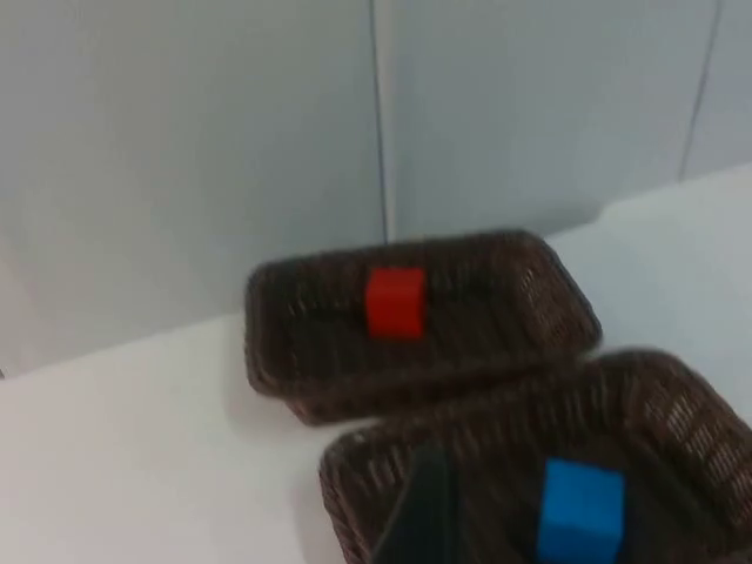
Width-wise, the red cube seen at [396, 301] comes in at 5 centimeters.
As for the red cube seen at [396, 301] and the blue cube seen at [578, 511], the farther away is the red cube.
The distance from the red cube seen at [396, 301] to the blue cube seen at [578, 511] is 25 centimeters.
